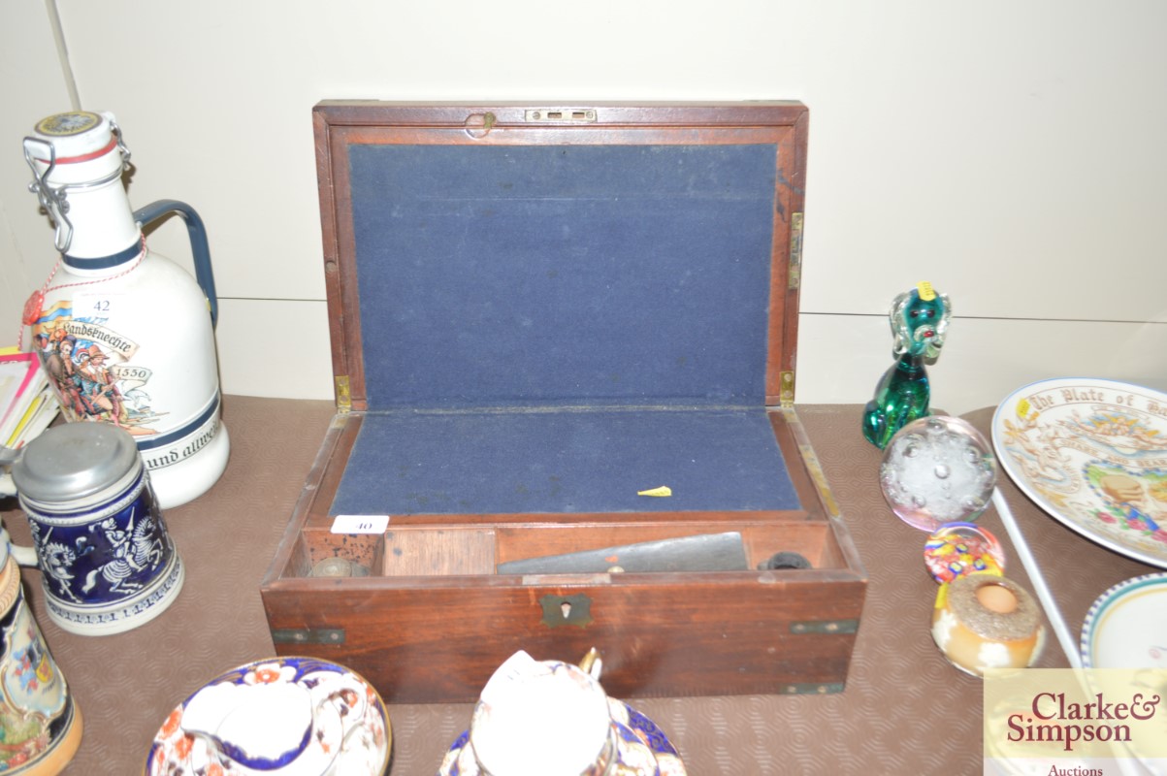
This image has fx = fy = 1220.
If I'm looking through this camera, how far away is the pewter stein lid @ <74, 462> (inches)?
approx. 30.5 inches
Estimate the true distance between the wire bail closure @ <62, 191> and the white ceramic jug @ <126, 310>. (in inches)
approx. 3.5 inches
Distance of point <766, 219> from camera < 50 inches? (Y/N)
Y
